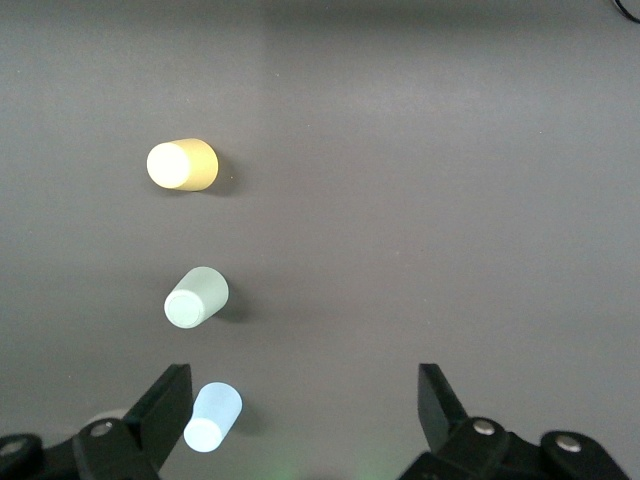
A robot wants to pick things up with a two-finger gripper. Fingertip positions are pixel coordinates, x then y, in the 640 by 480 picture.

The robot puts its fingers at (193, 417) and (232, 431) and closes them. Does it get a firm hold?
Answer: Yes

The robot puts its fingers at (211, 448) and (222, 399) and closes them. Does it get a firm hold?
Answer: Yes

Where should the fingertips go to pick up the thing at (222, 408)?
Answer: [[193, 413], [234, 431]]

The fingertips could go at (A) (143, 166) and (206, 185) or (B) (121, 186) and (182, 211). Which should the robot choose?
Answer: A

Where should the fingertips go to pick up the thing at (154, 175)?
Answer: [[178, 133], [184, 196]]

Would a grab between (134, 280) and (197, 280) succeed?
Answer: No

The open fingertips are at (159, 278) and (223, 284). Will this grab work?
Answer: No

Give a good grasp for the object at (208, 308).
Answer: [[172, 280], [215, 320]]

